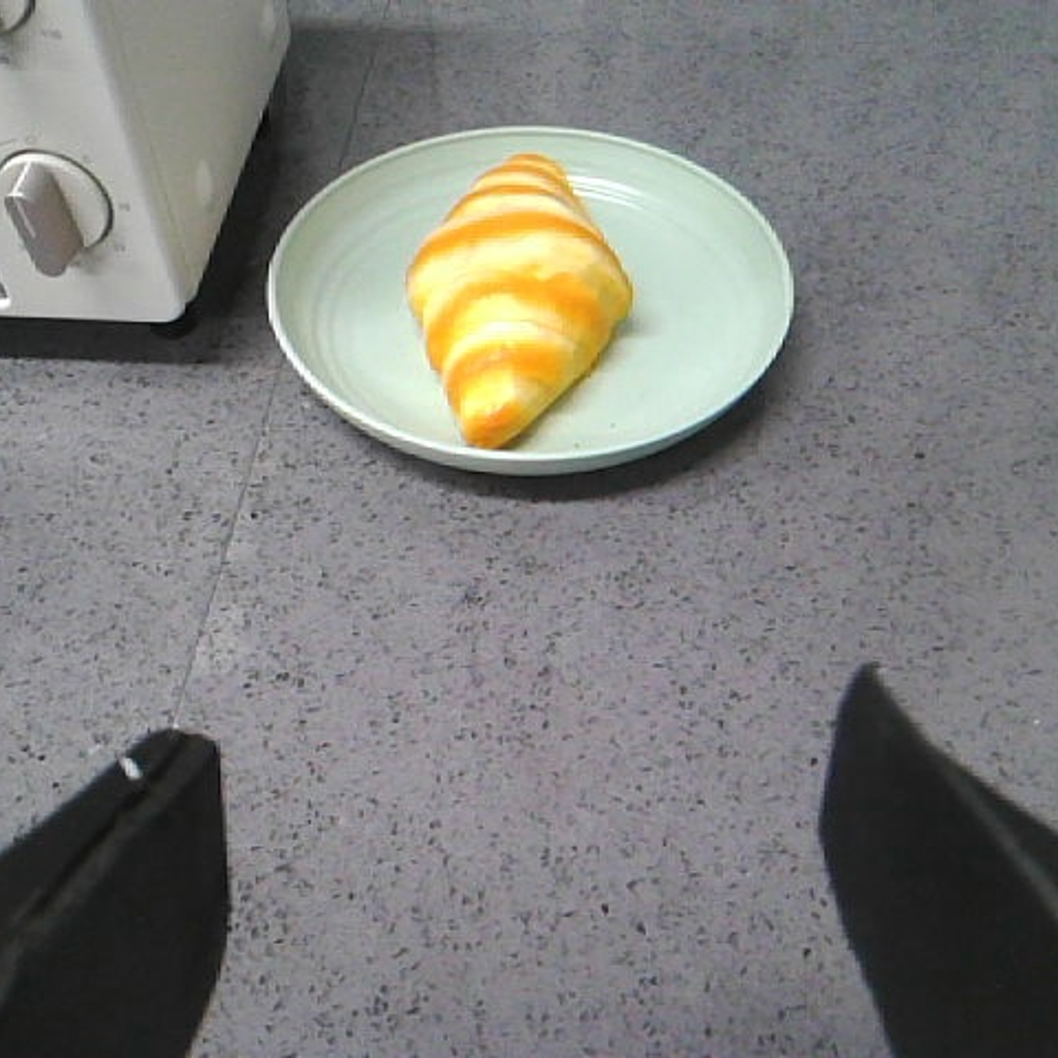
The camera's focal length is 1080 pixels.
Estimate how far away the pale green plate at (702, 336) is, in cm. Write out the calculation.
True span ≈ 19.2 cm
Opposite edges: (267, 301), (792, 301)
Span in pixels = 792 − 267 = 525 px
Depth = focal length × true span ÷ span in pixels = 1080 × 19.2 ÷ 525 = 39.5 cm
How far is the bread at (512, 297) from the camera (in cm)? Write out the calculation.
True span ≈ 7.4 cm
Opposite edges: (428, 349), (605, 241)
Span in pixels = √((605 − 428)² + (349 − 241)²) = 207 px
Depth = focal length × true span ÷ span in pixels = 1080 × 7.4 ÷ 207 = 38.6 cm
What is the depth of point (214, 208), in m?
0.413
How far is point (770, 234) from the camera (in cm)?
42.2
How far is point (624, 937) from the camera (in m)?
0.280
